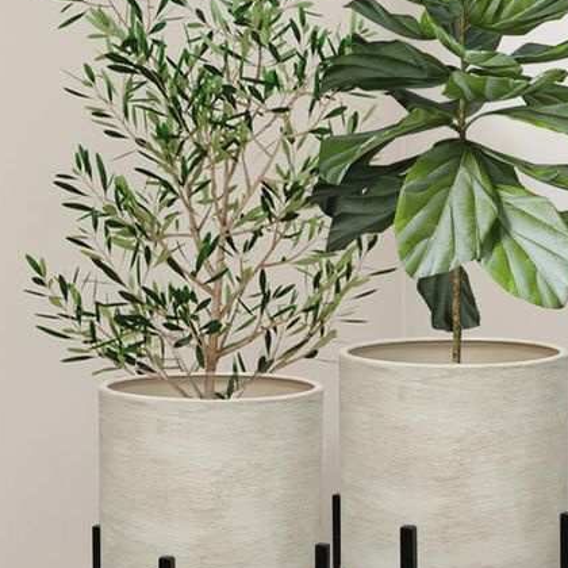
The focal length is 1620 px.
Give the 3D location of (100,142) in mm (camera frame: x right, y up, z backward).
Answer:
(-302, 233, -2674)

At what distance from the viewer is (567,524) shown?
2.13m

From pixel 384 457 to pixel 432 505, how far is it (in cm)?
9

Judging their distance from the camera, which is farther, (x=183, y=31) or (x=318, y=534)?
(x=183, y=31)

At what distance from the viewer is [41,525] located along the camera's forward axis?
2680 mm

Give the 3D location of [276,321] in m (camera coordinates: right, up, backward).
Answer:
(-0.01, -0.05, -2.20)

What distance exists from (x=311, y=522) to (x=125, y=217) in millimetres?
581

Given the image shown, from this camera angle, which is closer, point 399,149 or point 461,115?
point 461,115

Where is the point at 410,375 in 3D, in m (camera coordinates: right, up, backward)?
(0.16, -0.12, -2.05)

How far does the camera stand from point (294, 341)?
2.88 metres

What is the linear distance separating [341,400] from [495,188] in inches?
14.4

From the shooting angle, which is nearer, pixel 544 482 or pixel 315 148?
pixel 544 482

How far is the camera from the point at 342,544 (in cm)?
221

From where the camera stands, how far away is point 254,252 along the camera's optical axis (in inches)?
110

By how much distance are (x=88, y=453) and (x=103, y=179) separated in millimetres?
666

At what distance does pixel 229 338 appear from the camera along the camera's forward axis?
9.04 ft

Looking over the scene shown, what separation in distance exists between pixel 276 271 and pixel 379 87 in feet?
2.59

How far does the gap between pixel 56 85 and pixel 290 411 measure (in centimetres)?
88

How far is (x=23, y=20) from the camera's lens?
2611 mm

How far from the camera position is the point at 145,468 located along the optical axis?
200 cm

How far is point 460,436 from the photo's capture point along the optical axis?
6.70 ft
